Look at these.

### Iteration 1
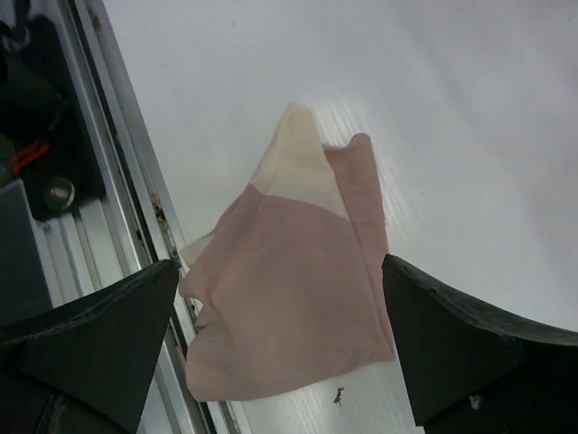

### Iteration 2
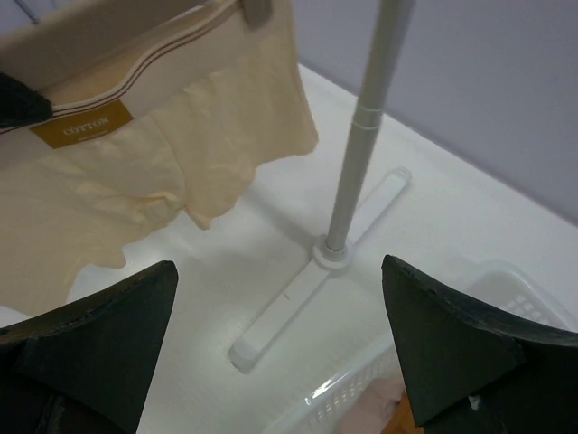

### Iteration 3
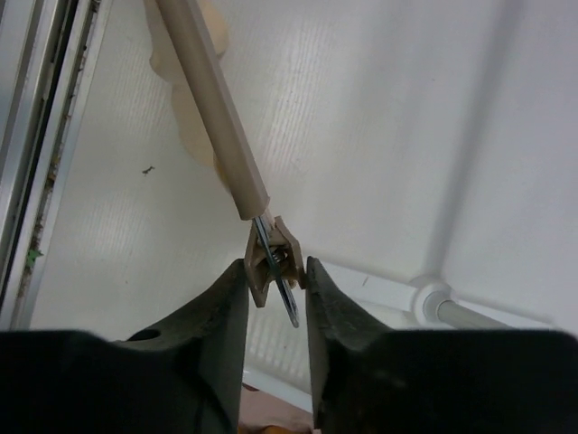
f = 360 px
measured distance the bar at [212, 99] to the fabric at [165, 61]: 10.7 inches
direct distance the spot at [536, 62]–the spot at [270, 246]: 17.7 inches
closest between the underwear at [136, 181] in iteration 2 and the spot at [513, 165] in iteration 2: The underwear at [136, 181] in iteration 2
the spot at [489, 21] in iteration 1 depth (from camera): 10.6 inches
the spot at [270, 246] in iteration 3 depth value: 5.6 inches
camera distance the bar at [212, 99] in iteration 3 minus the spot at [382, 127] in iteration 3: -10.8 inches
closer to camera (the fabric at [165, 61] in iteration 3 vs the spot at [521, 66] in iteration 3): The fabric at [165, 61] in iteration 3
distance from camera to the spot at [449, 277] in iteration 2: 19.3 inches
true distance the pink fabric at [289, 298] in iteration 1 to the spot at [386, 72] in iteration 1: 7.5 inches
